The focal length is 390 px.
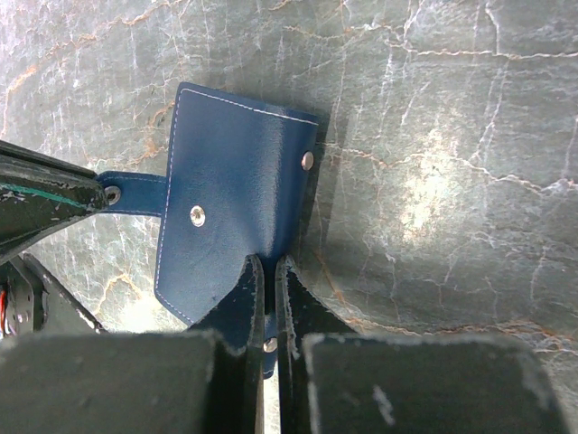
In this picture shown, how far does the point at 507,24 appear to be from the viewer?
104 millimetres

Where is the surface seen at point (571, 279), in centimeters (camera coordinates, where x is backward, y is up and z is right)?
(-10.0, -1.6, 7.1)

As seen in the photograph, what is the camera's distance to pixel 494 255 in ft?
0.362

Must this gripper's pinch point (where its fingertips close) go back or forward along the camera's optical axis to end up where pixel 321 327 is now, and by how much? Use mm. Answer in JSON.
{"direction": "back", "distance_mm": 68}

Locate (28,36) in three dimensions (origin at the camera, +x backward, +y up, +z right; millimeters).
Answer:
(-317, 151, -218)

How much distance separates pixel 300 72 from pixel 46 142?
261 millimetres

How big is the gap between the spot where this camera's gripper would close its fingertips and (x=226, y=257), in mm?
20

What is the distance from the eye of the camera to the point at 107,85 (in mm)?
240

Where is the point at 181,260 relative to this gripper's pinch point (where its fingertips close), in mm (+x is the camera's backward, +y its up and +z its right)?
(-27, -3, -42)

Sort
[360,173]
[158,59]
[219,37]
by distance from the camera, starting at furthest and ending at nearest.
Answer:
1. [158,59]
2. [219,37]
3. [360,173]

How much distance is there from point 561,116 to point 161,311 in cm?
20.4

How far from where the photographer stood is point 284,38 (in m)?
0.150

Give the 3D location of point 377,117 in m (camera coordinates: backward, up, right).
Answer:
(-0.129, 0.033, 0.029)

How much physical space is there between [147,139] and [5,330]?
0.313m

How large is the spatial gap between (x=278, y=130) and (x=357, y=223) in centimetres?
4.2

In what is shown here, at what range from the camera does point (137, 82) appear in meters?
0.218

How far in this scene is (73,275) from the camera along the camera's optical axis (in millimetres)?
299

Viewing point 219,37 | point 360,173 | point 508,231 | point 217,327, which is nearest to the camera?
point 217,327

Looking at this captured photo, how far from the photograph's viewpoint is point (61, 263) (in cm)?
31.1

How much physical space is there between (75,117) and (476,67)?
0.861 ft

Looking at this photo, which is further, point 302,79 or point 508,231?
point 302,79

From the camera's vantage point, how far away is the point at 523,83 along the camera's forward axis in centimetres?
10.3

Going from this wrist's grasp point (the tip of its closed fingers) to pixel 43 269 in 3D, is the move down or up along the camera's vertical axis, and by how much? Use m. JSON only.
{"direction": "down", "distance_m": 0.030}

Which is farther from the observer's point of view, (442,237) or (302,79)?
(302,79)

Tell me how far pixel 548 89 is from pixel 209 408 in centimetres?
10.9

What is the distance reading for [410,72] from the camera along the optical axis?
12.1 cm
